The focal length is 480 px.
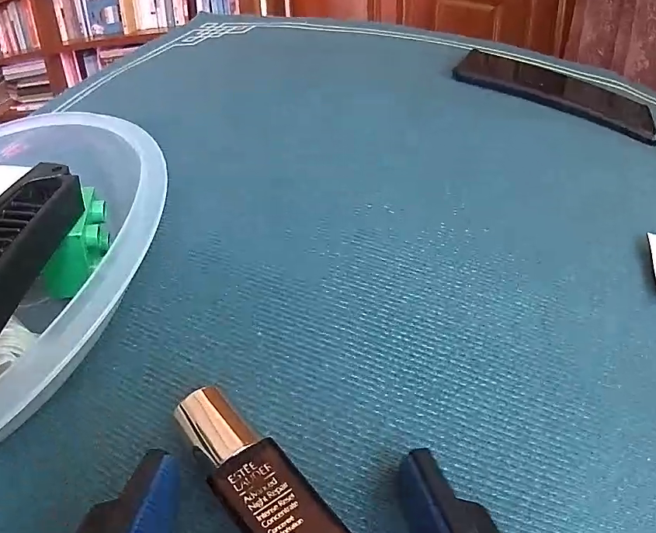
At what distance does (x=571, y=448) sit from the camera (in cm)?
12.3

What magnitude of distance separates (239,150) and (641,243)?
0.212 m

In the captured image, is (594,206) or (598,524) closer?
(598,524)

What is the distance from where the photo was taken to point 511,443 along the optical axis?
12.5 cm

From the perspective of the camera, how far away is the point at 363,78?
33.5cm

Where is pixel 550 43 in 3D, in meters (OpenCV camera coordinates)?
(0.595, -0.610, 1.078)

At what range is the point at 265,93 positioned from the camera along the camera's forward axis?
1.032 ft

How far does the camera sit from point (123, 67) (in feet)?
1.303

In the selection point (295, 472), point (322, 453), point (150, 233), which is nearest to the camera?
point (295, 472)

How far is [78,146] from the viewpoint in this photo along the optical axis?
0.213 meters

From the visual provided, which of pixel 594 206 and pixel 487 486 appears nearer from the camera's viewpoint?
pixel 487 486

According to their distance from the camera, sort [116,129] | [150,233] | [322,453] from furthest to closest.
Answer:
1. [116,129]
2. [150,233]
3. [322,453]

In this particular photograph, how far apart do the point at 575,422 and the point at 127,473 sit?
0.448ft

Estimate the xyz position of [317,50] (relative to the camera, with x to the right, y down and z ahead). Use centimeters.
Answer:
(-0.6, -19.1, 39.0)

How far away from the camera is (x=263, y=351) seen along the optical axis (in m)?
0.151

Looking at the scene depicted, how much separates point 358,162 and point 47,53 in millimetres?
1639

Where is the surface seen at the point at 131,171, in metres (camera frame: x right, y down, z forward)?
(-0.080, -0.041, 0.183)

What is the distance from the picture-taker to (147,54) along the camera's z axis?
1.394 feet

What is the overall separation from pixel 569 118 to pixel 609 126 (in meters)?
0.033

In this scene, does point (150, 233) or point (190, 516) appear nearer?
point (190, 516)

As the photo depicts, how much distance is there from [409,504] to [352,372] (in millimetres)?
51

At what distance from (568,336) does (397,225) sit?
83mm

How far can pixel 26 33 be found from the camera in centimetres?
135.0
